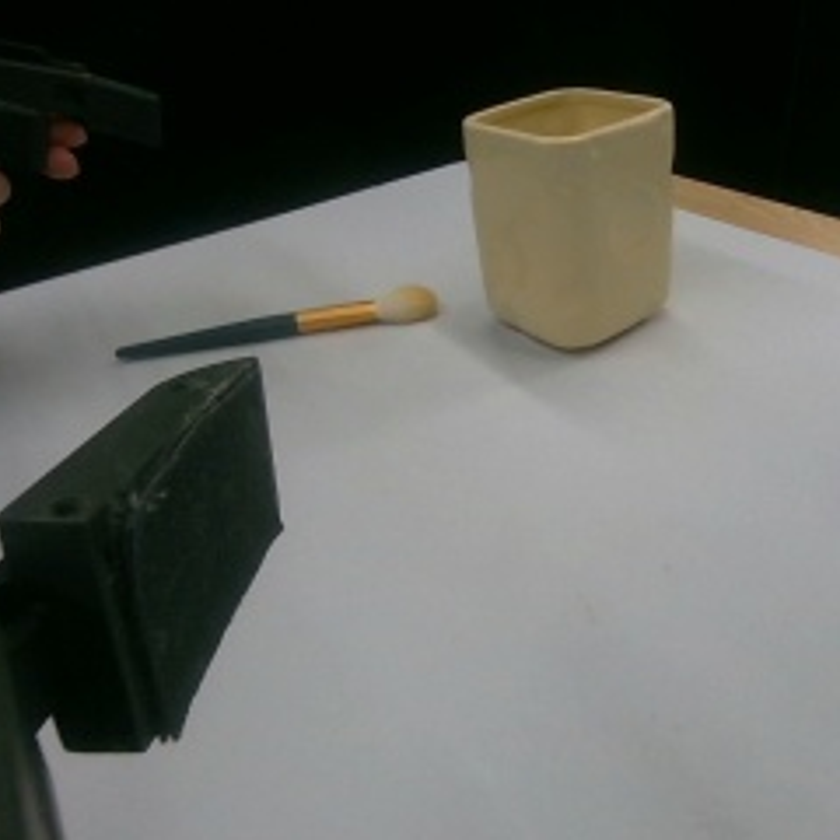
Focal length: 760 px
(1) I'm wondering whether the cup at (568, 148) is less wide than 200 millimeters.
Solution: yep
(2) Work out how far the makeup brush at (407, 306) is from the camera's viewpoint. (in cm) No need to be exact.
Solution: 44 centimeters
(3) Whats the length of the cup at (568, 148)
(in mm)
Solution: 143 millimeters
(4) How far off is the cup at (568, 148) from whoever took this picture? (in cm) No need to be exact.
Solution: 33 centimeters
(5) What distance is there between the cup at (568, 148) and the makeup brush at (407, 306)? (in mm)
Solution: 151 millimeters
